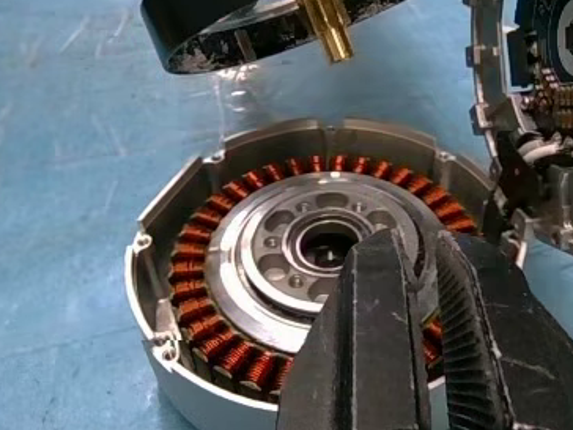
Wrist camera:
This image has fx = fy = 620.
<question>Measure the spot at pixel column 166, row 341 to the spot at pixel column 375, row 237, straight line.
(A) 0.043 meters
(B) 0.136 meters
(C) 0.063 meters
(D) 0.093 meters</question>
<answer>C</answer>
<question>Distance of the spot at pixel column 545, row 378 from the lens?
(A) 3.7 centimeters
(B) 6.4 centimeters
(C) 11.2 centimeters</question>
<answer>B</answer>
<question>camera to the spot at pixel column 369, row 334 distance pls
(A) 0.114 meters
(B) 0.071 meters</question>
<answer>B</answer>
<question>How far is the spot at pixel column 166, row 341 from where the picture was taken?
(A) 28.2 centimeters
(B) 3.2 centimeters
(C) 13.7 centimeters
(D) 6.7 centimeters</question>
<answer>C</answer>
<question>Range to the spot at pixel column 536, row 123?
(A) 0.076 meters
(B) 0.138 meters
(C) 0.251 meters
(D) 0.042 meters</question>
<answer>B</answer>
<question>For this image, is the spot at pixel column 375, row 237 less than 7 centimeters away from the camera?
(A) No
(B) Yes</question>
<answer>A</answer>
